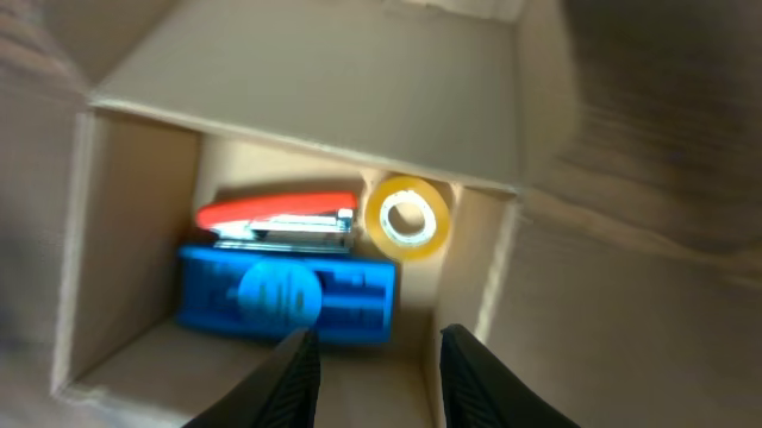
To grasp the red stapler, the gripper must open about 3.6 cm.
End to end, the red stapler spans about 10.0 cm.
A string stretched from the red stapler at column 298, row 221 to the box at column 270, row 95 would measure 9.6 cm.
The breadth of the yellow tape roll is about 5.6 cm.
